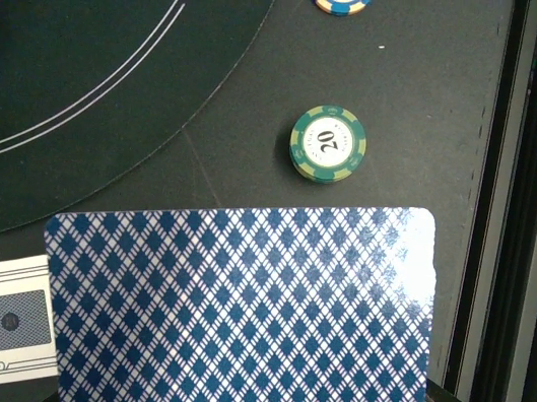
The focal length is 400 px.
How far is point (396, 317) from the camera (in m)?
0.067
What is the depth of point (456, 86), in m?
0.228
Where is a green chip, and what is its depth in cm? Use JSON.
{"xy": [329, 137], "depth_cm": 21.2}
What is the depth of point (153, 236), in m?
0.062
